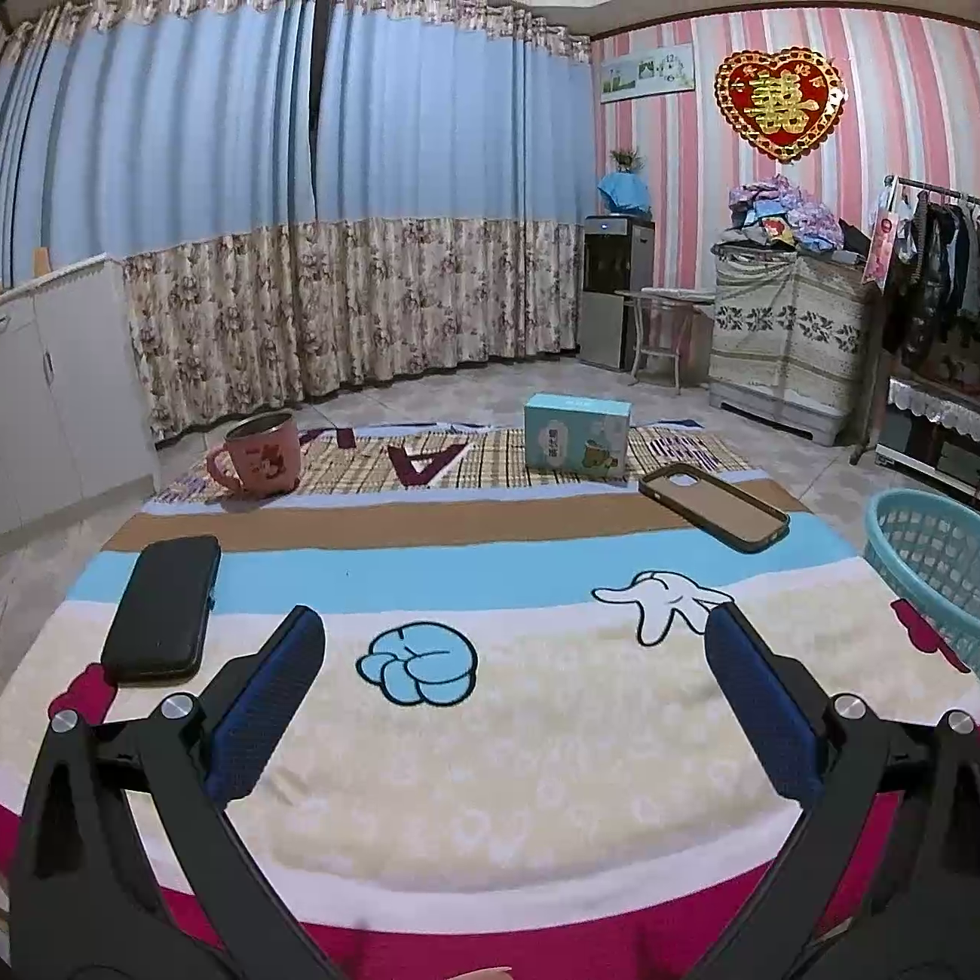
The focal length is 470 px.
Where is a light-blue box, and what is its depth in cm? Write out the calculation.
Pixel: (577, 436)
Edge pixels: (523, 432), (628, 443)
Size in pixels = √((628 - 523)² + (443 - 432)²) = 106 px
Real size ≈ 11.1 cm
Distance from the camera = focal length × real size / size in pixels = 470 × 11.1 / 106 = 49.2 cm
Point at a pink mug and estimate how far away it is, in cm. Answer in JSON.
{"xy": [260, 454], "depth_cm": 41.0}
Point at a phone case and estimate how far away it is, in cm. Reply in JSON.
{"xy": [714, 503], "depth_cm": 42.0}
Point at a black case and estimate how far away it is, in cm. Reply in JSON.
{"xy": [163, 607], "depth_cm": 25.6}
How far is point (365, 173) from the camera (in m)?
2.011
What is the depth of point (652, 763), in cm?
19.1
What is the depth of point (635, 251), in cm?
264.8
